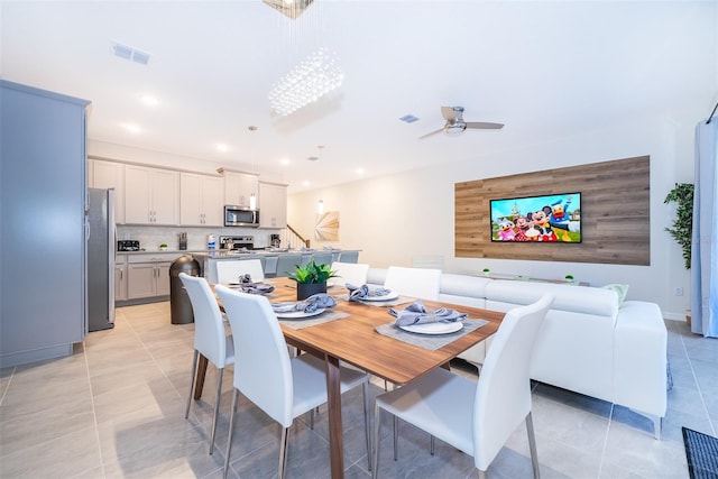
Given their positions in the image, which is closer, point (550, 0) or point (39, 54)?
point (550, 0)

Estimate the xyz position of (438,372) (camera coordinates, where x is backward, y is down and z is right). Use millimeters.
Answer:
(-1462, 661, 392)

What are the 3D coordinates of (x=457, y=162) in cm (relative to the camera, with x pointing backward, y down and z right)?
(-603, -158, 200)

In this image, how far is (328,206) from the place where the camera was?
8781 mm

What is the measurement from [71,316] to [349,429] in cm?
294

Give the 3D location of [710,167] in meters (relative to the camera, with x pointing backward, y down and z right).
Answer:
(-3.24, -0.79, 3.86)

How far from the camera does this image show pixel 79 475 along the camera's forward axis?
1.44 m

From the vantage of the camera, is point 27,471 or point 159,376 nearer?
point 27,471

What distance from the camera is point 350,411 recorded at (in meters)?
1.99

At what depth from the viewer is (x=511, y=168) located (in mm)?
5301

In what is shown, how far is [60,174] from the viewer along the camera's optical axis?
108 inches

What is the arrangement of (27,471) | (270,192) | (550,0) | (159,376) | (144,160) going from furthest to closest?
1. (270,192)
2. (144,160)
3. (159,376)
4. (550,0)
5. (27,471)

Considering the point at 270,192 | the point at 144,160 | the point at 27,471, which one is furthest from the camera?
the point at 270,192

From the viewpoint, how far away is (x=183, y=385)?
231 cm

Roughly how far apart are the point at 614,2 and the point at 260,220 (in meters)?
6.31

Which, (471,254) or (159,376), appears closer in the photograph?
(159,376)

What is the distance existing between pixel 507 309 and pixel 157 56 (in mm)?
3563

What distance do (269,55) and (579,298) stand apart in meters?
3.04

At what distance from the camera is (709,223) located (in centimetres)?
325

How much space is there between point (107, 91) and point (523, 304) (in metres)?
4.56

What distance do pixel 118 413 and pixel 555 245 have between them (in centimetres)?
568

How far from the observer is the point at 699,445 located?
5.21 feet

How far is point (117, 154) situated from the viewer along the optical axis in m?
5.07
